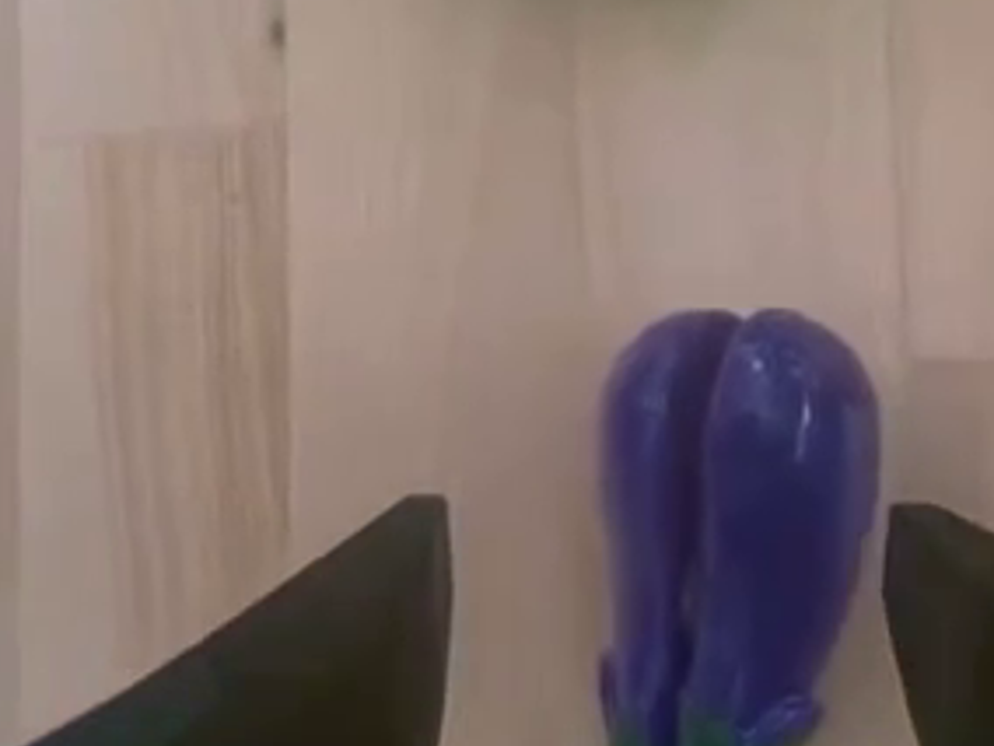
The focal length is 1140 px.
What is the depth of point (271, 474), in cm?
17.9
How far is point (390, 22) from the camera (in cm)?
18.1
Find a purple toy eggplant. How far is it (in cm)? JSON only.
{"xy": [740, 401], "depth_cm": 13.4}
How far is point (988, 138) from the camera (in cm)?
16.6
